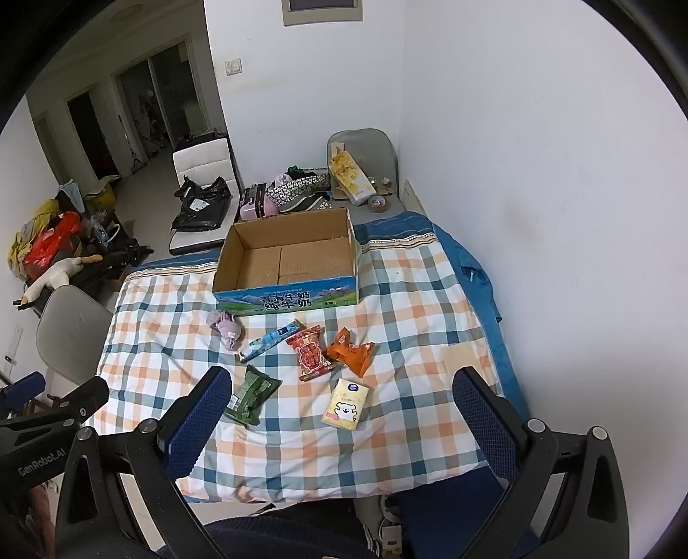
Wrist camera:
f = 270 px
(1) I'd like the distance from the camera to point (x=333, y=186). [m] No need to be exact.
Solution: 1.45 meters.
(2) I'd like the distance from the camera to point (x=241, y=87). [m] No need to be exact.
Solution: 1.00 meters.
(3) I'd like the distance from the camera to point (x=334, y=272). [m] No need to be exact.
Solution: 0.69 meters.
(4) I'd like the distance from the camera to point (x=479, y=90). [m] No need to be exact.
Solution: 0.47 meters.
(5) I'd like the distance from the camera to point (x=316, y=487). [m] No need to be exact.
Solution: 0.39 meters.
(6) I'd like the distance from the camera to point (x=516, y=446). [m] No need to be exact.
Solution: 0.06 meters.
